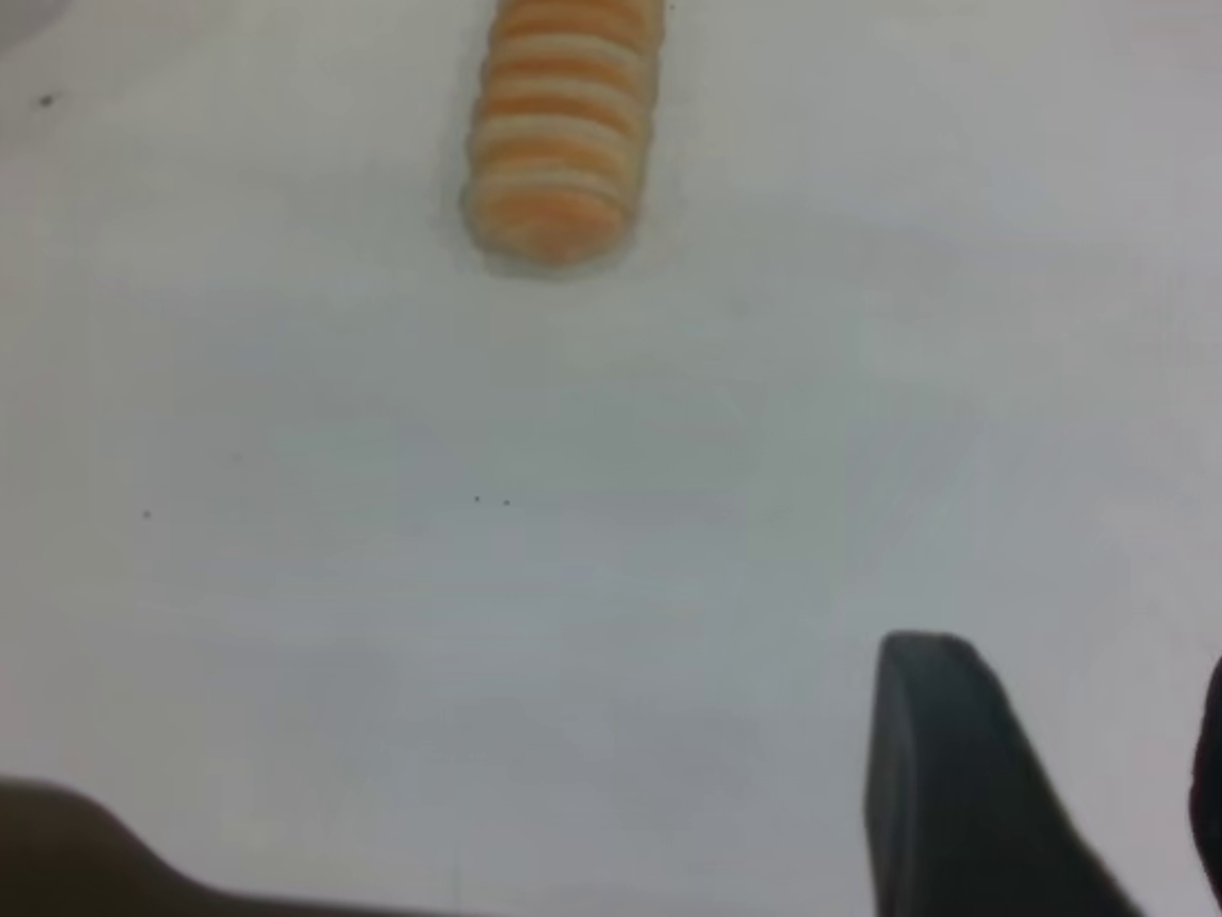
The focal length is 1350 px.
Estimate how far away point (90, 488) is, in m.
0.44
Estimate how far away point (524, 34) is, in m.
0.49
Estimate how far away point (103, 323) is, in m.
0.46
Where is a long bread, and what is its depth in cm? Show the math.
Location: (564, 87)
Edges: (482, 73), (655, 105)
Apparent span = √((655 − 482)² + (105 − 73)²) = 176 px
Physical span ≈ 6.3 cm
Distance from the camera = focal length × physical span ÷ apparent span = 1350 × 6.3 ÷ 176 = 48.3 cm
